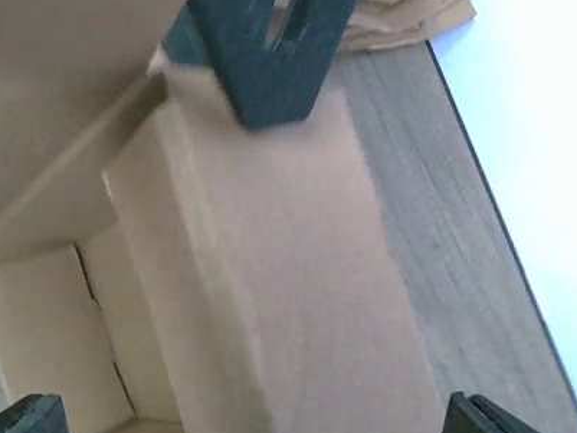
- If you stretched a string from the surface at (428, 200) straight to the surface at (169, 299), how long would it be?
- 0.365 m
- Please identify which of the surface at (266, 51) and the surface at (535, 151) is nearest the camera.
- the surface at (266, 51)
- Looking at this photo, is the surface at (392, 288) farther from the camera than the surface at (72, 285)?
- no
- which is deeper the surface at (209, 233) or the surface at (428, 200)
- the surface at (428, 200)
